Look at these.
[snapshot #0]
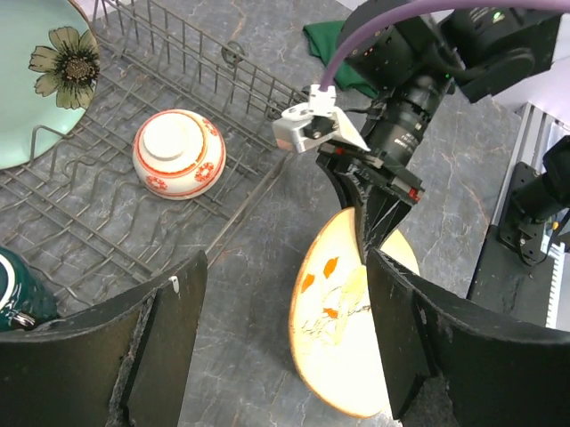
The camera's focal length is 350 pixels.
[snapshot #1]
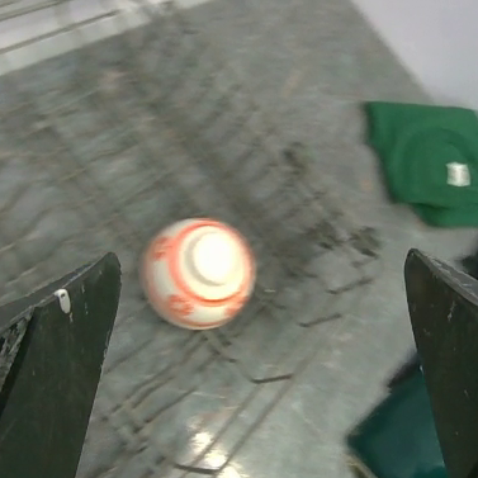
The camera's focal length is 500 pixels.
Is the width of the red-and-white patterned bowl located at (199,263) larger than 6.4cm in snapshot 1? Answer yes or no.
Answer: yes
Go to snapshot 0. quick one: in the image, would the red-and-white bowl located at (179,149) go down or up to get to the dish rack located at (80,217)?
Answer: down
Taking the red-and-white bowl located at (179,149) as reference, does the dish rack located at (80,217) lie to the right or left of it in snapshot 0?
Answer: left
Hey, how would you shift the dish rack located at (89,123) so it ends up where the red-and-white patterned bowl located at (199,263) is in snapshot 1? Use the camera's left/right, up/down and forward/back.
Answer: 12.8cm to the right, 13.9cm down, 7.7cm back
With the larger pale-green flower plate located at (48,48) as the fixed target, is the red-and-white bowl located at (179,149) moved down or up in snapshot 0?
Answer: up
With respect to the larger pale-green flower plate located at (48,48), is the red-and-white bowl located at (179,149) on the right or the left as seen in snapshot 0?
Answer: right
